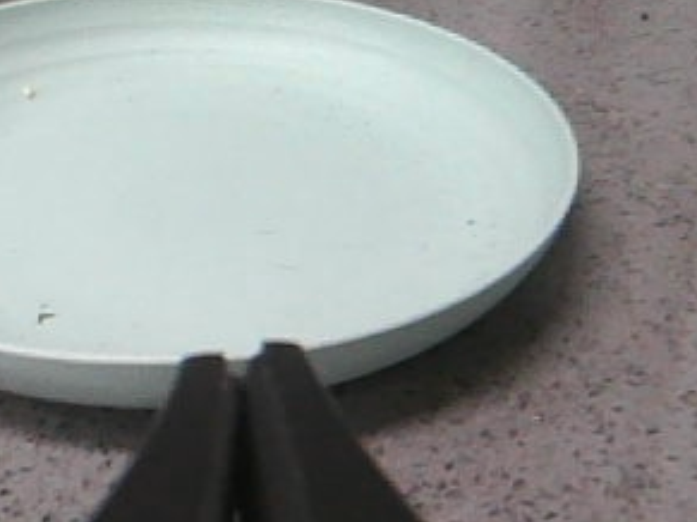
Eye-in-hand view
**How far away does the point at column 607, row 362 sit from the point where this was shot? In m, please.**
The camera is 0.266 metres from the point at column 607, row 362.

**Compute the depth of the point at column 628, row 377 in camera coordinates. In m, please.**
Close to 0.263 metres.

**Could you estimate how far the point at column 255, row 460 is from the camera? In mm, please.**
Its depth is about 93 millimetres.

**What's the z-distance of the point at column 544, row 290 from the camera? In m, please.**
Its depth is about 0.288 metres.

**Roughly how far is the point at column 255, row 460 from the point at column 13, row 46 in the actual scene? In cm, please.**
29.3 centimetres or so.

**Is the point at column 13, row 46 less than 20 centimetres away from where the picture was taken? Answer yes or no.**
no

